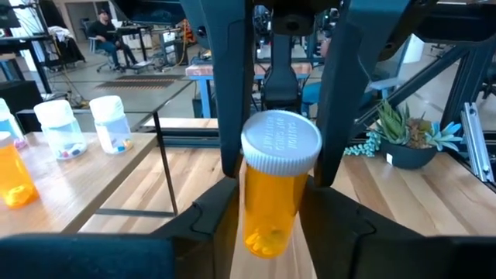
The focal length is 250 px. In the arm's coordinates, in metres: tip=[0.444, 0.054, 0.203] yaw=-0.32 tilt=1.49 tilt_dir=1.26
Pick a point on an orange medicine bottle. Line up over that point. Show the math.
Orange medicine bottle: at (270, 193)
Where the gripper would land: (272, 185)
Gap right in the image: about -0.001 m
Gap up in the image: about -0.018 m
Image right, in the arm's axes = (cos(yaw), sin(yaw)) = (cos(-0.32), sin(-0.32)) = (0.949, -0.315)
Image up, in the arm's axes = (-sin(yaw), cos(yaw)) = (0.315, 0.949)
Move = gap right * image right + gap up * image up = -0.001 * (0.949, -0.315) + (-0.018) * (0.315, 0.949) = (-0.007, -0.017) m
Goal = tip + move = (0.444, 0.054) + (-0.007, -0.017) = (0.437, 0.037) m
Length of the move = sqrt((-0.007)^2 + (-0.017)^2) = 0.018 m
Lined up before moving (within 0.02 m)? 0.018 < 0.02, so yes
